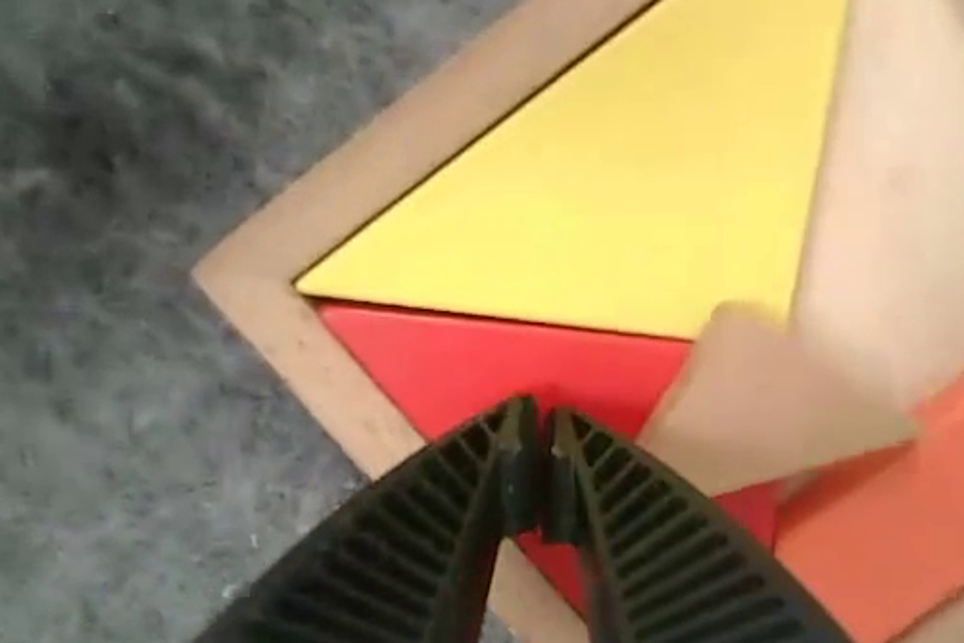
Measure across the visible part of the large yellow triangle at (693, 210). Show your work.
Actual span ≈ 4.6 cm
Opposite edges: (579, 61), (772, 314)
Apparent span = √((772 − 579)² + (314 − 61)²) = 318 px
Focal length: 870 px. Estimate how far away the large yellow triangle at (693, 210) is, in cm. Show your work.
Distance = focal length × actual span / apparent span = 870 × 4.6 / 318 = 12.6 cm
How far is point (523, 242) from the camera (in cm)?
12.4
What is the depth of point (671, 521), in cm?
10.0
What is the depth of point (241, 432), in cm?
13.2
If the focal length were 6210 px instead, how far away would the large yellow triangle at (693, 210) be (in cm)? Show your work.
Distance = focal length × actual span / apparent span = 6210 × 4.6 / 318 = 89.8 cm
